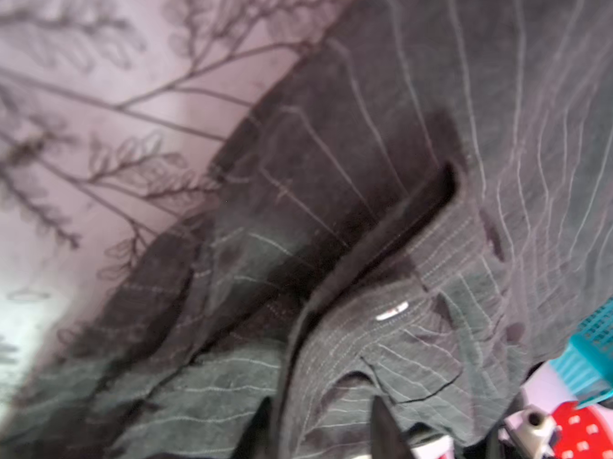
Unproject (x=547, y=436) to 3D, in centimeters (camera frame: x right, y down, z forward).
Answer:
(34.3, 27.5, 40.7)

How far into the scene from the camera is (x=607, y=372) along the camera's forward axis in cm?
44.8

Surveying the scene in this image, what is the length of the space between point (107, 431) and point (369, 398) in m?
0.104

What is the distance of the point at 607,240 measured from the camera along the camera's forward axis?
21.5 centimetres

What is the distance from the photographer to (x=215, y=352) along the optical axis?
0.286 ft

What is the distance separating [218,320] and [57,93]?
0.189 ft

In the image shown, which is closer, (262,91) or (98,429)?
(262,91)

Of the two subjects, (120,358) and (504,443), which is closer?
(120,358)

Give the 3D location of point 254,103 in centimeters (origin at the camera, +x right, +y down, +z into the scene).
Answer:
(-1.0, -2.4, 6.3)

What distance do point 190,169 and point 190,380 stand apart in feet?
0.185

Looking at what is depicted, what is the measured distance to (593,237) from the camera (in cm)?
20.4

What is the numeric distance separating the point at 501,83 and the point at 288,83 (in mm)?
46

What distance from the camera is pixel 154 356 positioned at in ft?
0.267

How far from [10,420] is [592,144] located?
0.672 ft

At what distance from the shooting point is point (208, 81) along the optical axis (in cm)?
5.8

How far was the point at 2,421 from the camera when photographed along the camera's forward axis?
0.254ft

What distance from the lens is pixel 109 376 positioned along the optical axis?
83 millimetres

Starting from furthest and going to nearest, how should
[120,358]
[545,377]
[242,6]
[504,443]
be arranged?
1. [545,377]
2. [504,443]
3. [120,358]
4. [242,6]

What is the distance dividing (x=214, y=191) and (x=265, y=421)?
5.7cm

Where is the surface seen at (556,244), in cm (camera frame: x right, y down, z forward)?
(16.4, 0.9, 19.1)

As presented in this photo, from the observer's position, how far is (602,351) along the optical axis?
466 millimetres

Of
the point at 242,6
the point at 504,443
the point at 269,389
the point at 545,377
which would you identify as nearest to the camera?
the point at 242,6
